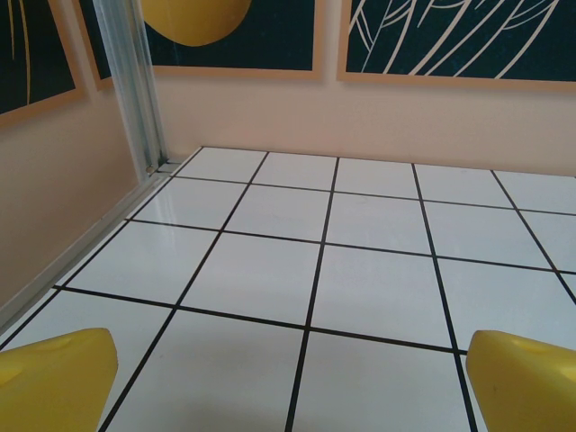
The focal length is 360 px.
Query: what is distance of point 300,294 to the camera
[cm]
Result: 27.8 centimeters.
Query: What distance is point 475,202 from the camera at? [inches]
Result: 15.6 inches.
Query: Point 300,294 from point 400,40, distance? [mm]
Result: 322 millimeters.
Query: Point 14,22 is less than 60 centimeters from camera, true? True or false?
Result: True.
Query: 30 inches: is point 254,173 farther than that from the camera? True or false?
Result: False.
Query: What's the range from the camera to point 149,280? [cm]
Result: 29.2 centimeters.
